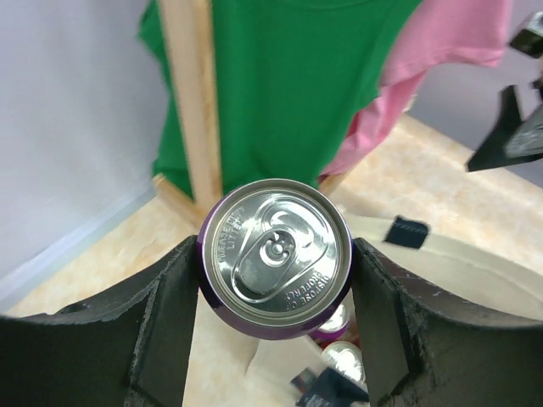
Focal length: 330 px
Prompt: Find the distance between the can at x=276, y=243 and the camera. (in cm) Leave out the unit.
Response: 13

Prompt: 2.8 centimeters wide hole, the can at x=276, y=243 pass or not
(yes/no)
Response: no

